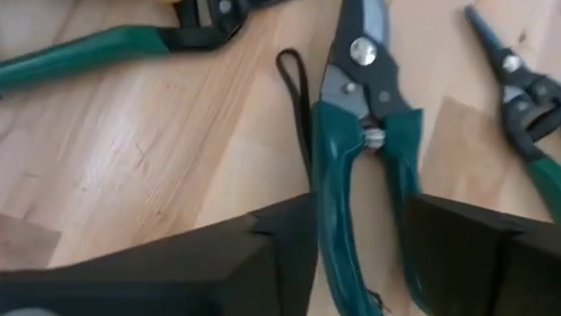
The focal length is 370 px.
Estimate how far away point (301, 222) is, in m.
0.084
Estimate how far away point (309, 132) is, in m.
0.164
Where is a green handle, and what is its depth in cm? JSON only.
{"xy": [124, 42], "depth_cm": 13.7}
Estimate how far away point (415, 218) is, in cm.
10.1
